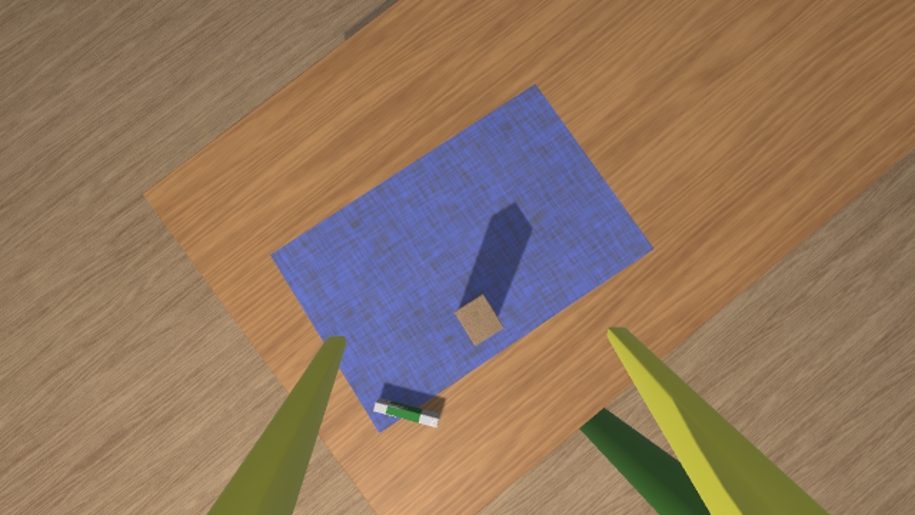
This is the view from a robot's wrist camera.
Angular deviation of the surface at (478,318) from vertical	90°
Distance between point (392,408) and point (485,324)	18.5 cm
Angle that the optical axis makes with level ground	83°
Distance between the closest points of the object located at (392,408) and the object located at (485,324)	10.0 cm
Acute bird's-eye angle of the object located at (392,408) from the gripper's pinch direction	16°
